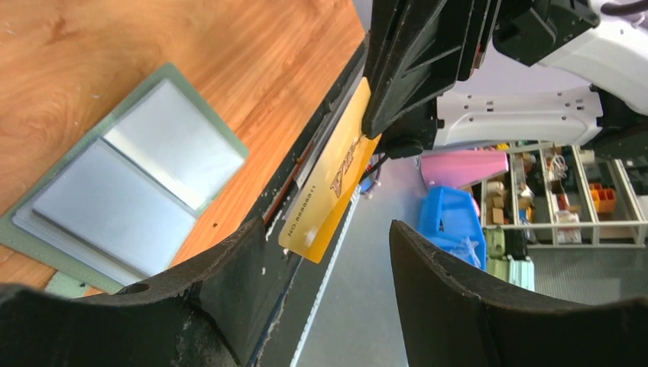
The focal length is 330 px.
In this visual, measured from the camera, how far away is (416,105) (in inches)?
7.42

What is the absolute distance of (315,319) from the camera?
1.351 feet

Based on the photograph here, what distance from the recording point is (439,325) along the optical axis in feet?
0.271

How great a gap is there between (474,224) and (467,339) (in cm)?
85.7

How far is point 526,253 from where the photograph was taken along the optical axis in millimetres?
4096

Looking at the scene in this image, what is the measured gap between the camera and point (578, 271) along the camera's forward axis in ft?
12.897

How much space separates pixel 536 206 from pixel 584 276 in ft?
3.217

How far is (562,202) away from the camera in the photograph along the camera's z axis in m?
4.333

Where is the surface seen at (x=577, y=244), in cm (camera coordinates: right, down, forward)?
(312.3, 72.5, 412.4)

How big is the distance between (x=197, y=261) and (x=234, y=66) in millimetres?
303

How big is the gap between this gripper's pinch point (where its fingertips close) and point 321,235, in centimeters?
1.6

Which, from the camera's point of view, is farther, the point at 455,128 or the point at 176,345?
the point at 455,128

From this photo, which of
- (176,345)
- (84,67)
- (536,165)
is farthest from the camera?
(536,165)

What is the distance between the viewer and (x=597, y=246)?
4.046 metres

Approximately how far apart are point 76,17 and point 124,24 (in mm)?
33

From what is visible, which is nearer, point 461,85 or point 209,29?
point 209,29

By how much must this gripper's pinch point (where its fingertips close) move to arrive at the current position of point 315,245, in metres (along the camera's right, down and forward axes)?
(-0.006, 0.011, 0.012)

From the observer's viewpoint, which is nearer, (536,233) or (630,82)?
(630,82)

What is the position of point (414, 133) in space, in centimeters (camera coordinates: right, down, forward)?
(11.1, -7.0, 43.3)

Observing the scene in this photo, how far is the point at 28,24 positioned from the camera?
20.5cm

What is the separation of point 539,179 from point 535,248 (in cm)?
97.1

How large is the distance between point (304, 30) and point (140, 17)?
0.253 meters

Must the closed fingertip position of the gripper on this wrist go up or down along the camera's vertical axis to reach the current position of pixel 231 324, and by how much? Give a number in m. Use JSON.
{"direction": "down", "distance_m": 0.024}

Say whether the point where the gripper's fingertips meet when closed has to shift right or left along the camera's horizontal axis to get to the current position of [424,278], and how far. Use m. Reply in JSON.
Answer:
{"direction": "right", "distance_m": 0.029}

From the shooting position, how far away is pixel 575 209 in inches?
164.83

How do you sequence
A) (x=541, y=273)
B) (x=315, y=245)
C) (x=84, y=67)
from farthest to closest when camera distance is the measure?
1. (x=541, y=273)
2. (x=84, y=67)
3. (x=315, y=245)

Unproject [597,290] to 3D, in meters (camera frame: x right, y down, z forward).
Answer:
(3.043, 1.182, 3.706)
